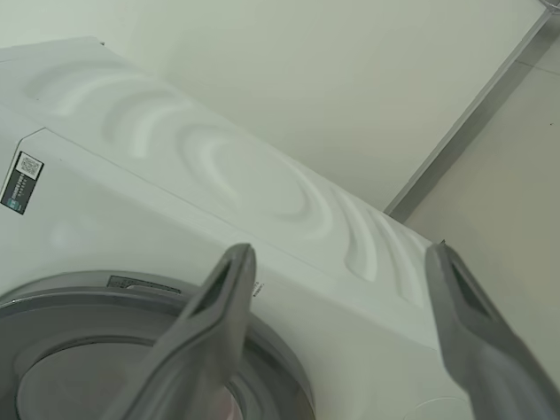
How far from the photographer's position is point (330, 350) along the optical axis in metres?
0.51

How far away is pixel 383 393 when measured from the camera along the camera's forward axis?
534 mm

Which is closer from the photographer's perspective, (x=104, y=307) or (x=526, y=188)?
(x=104, y=307)

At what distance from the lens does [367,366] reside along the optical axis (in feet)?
1.69

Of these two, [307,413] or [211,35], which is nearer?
[307,413]

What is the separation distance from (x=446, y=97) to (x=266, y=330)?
0.70 metres

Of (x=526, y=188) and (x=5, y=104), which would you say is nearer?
(x=5, y=104)

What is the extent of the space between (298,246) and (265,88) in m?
0.51

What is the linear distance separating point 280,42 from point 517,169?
1.714 feet

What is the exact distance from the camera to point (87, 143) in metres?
0.44

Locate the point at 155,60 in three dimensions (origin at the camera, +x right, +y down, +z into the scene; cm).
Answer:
(-24.8, -29.9, 90.3)

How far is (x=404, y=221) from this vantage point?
1068 millimetres

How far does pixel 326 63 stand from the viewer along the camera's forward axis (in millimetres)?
906

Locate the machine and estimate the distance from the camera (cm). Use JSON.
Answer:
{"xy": [155, 157], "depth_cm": 49.6}

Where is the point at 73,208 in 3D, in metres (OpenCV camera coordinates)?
(-0.191, -0.001, 0.426)

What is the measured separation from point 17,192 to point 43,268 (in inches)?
3.23

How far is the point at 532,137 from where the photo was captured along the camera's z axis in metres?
0.77

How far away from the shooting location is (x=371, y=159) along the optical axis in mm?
990
